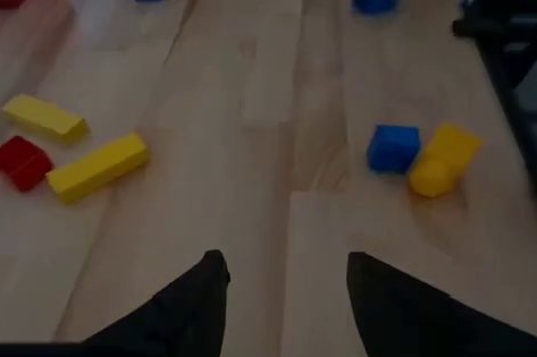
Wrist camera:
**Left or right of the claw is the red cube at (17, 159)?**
Left.

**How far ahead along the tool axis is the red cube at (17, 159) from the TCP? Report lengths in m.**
Roughly 0.173 meters.

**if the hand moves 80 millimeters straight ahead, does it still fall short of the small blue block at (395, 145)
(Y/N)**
Y.

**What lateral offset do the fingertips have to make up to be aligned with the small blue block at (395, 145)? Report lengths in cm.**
9.3 centimeters to the right.

